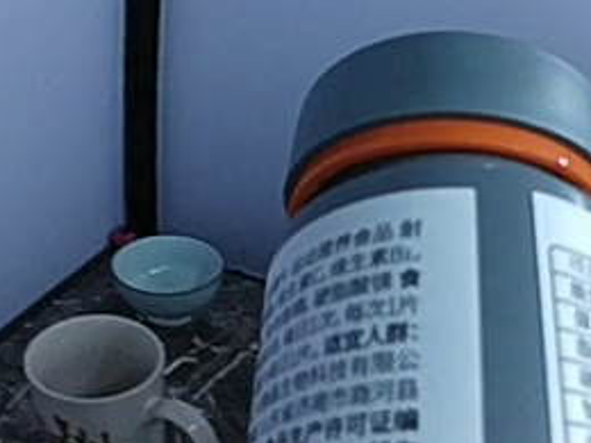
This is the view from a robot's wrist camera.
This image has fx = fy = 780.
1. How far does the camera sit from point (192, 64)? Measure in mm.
871 mm
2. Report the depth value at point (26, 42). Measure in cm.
70.6 cm
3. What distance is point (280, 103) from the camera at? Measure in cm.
83.9 cm
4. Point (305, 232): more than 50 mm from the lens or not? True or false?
true
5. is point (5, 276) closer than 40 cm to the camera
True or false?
false
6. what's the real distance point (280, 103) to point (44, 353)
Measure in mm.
427 mm
